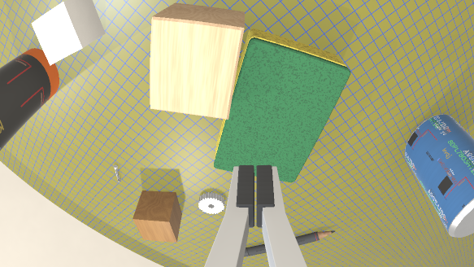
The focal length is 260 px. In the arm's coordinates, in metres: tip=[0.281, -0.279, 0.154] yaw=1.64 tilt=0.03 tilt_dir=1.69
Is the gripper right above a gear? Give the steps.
Gear: at (211, 203)
Spot straight below the gripper: (252, 112)
Offset right in the image ≈ -0.045 m
Offset up in the image ≈ -0.129 m
Image right, in the arm's axes = (cos(yaw), sin(yaw)) = (cos(1.64), sin(1.64)) = (-0.069, 0.998)
Image up, in the arm's axes = (-sin(yaw), cos(yaw)) = (-0.998, -0.069)
Move = offset right * image right + offset up * image up = -0.045 * (-0.069, 0.998) + (-0.129) * (-0.998, -0.069) = (0.132, -0.036) m
Goal = tip + move = (0.281, -0.279) + (0.132, -0.036) = (0.413, -0.315) m
Distance to move = sqrt(0.132^2 + (-0.036)^2) = 0.137 m
Lined up (within 0.02 m)? 0.137 >= 0.02, so no
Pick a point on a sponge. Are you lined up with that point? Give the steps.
Sponge: at (279, 104)
Spot straight below the gripper: (252, 112)
Offset right in the image ≈ 0.020 m
Offset up in the image ≈ 0.007 m
Image right, in the arm's axes = (cos(yaw), sin(yaw)) = (cos(1.64), sin(1.64)) = (-0.069, 0.998)
Image up, in the arm's axes = (-sin(yaw), cos(yaw)) = (-0.998, -0.069)
Move = offset right * image right + offset up * image up = 0.020 * (-0.069, 0.998) + 0.007 * (-0.998, -0.069) = (-0.008, 0.019) m
Goal = tip + move = (0.281, -0.279) + (-0.008, 0.019) = (0.273, -0.260) m
Distance to move = sqrt((-0.008)^2 + 0.019^2) = 0.021 m
Lined up (within 0.02 m)? 0.021 >= 0.02, so no
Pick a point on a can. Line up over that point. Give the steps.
Can: at (456, 175)
Spot straight below the gripper: (252, 112)
Offset right in the image ≈ 0.170 m
Offset up in the image ≈ -0.035 m
Image right, in the arm's axes = (cos(yaw), sin(yaw)) = (cos(1.64), sin(1.64)) = (-0.069, 0.998)
Image up, in the arm's axes = (-sin(yaw), cos(yaw)) = (-0.998, -0.069)
Move = offset right * image right + offset up * image up = 0.170 * (-0.069, 0.998) + (-0.035) * (-0.998, -0.069) = (0.023, 0.172) m
Goal = tip + move = (0.281, -0.279) + (0.023, 0.172) = (0.304, -0.107) m
Distance to move = sqrt(0.023^2 + 0.172^2) = 0.174 m
Lined up before moving (within 0.02 m)? 0.174 >= 0.02, so no
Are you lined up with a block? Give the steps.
Block: at (194, 59)
Spot straight below the gripper: (252, 112)
Offset right in the image ≈ -0.032 m
Offset up in the image ≈ 0.049 m
Image right, in the arm's axes = (cos(yaw), sin(yaw)) = (cos(1.64), sin(1.64)) = (-0.069, 0.998)
Image up, in the arm's axes = (-sin(yaw), cos(yaw)) = (-0.998, -0.069)
Move = offset right * image right + offset up * image up = -0.032 * (-0.069, 0.998) + 0.049 * (-0.998, -0.069) = (-0.047, -0.035) m
Goal = tip + move = (0.281, -0.279) + (-0.047, -0.035) = (0.234, -0.314) m
Distance to move = sqrt((-0.047)^2 + (-0.035)^2) = 0.059 m
Lined up (within 0.02 m)? 0.059 >= 0.02, so no
